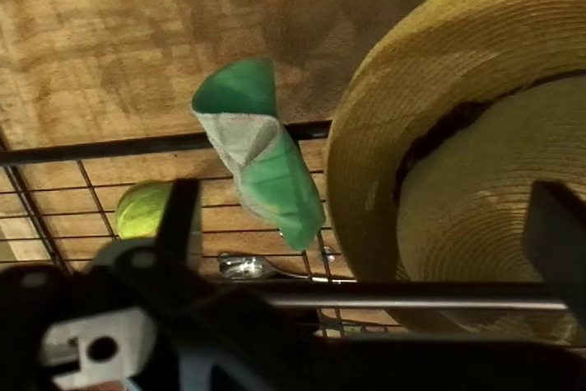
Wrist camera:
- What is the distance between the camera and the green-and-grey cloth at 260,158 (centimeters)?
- About 45.6 cm.
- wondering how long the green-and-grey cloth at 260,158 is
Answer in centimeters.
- About 15.6 cm.
